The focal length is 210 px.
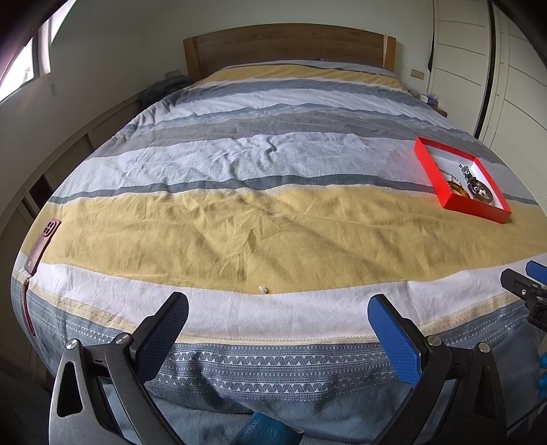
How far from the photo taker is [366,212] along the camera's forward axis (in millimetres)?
265

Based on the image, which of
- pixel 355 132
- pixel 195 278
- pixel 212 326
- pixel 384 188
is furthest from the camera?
pixel 355 132

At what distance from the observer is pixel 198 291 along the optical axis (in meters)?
0.21

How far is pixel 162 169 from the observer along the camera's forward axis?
37.1cm

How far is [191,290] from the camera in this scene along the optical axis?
0.21 metres

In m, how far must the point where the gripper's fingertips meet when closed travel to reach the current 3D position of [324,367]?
0.08

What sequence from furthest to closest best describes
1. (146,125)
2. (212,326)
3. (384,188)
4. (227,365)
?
(146,125) > (384,188) > (212,326) > (227,365)

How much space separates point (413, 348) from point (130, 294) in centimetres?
26.4

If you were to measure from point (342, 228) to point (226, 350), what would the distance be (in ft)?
0.61

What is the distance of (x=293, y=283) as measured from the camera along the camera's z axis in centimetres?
20.6

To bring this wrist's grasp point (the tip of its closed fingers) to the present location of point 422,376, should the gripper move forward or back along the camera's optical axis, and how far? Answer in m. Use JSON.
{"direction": "back", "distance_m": 0.086}

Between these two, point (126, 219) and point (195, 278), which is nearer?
point (195, 278)

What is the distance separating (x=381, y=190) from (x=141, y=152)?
563 mm

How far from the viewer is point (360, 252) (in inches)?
9.01

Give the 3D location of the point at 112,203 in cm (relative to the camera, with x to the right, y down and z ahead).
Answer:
(-31.2, -5.6, 30.4)

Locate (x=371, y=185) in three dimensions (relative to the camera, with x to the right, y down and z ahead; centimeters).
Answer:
(14.8, -7.7, 30.7)

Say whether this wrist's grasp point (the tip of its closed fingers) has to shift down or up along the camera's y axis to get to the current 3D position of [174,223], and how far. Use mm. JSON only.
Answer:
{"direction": "up", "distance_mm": 49}

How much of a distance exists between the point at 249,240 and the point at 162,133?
535 millimetres

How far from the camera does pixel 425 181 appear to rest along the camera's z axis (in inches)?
12.90

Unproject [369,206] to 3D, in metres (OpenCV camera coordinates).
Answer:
(0.125, -0.037, 0.270)

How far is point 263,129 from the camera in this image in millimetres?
473

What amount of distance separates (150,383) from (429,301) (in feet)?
0.96

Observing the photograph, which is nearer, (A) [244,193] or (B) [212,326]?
(B) [212,326]

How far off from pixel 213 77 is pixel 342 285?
5.147 ft

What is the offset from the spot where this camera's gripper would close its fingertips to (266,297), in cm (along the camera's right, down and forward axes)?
(-1.2, 2.8, 7.0)

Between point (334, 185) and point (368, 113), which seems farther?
point (368, 113)

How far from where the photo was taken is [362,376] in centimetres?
13.2
